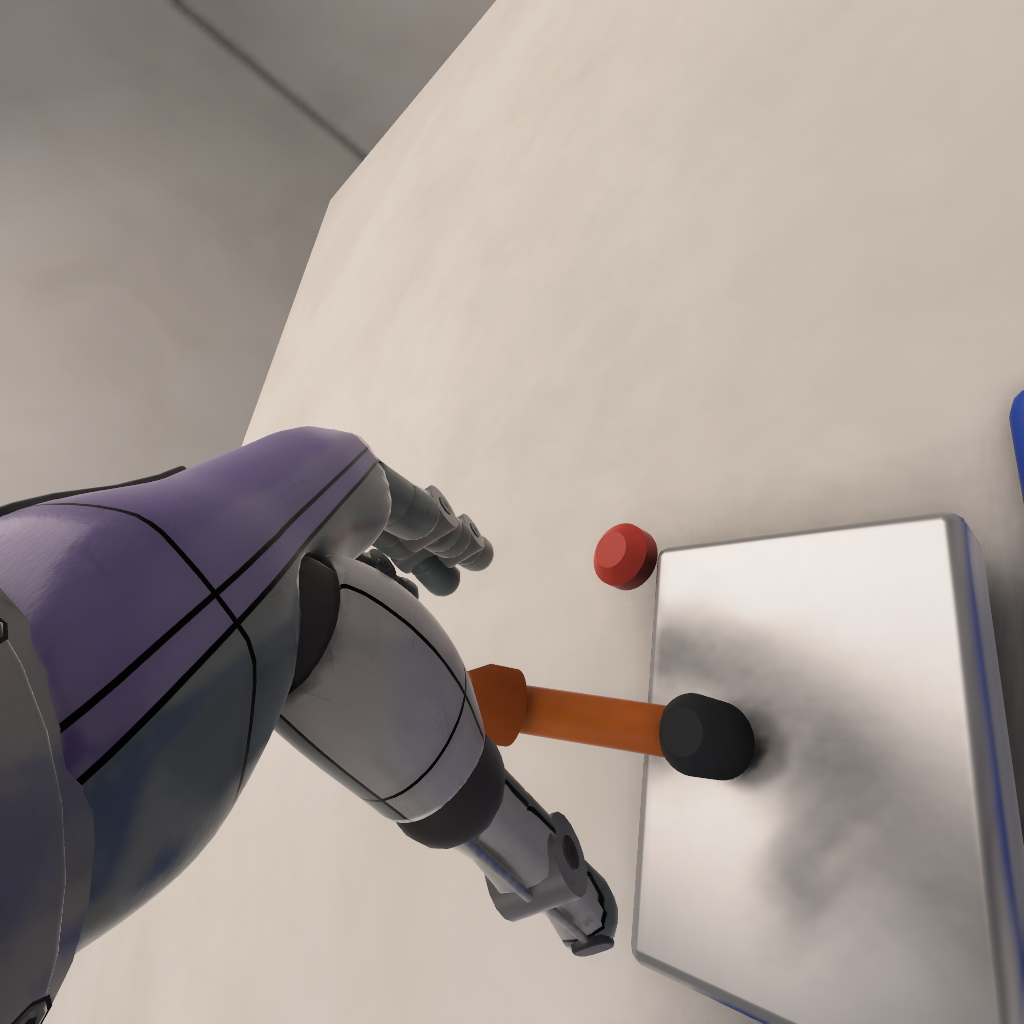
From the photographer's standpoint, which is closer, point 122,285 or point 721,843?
point 721,843

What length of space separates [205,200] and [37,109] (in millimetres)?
427

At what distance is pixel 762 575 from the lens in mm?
195

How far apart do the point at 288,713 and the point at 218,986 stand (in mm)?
514

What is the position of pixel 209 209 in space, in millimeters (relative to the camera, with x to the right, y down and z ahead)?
(-970, -970, 1849)

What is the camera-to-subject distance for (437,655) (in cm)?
9.5

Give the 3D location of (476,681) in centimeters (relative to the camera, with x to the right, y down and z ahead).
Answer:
(-1.2, 5.6, 19.2)

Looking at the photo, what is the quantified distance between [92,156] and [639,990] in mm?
2238

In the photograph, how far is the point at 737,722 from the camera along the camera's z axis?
6.88 inches

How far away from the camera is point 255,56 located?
2005mm

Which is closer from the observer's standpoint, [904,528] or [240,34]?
[904,528]

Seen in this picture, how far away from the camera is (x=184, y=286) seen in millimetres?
1759

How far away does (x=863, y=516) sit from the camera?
0.218 metres

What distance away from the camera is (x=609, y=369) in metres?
0.356

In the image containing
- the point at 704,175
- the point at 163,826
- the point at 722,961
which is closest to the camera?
the point at 163,826

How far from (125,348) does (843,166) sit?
1.857 metres

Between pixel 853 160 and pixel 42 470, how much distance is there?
1.791 metres

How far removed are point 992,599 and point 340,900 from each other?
15.15 inches

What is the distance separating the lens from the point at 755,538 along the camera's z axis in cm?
20.2

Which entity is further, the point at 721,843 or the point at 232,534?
the point at 721,843

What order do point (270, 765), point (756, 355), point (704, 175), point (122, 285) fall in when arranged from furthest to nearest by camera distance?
1. point (122, 285)
2. point (270, 765)
3. point (704, 175)
4. point (756, 355)

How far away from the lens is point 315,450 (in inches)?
4.39

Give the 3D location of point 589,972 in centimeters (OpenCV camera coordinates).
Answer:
(3.1, 18.6, 23.3)
